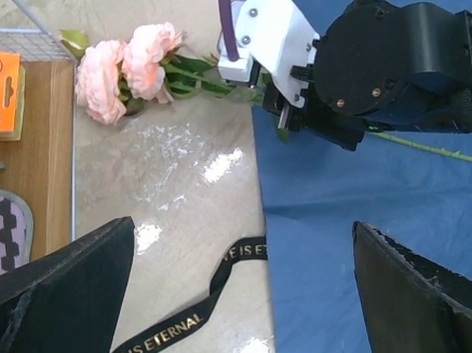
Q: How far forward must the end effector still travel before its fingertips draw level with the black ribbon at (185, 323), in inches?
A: 2.8 inches.
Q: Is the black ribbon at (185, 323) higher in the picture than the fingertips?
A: No.
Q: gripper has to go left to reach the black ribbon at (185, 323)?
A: Yes.
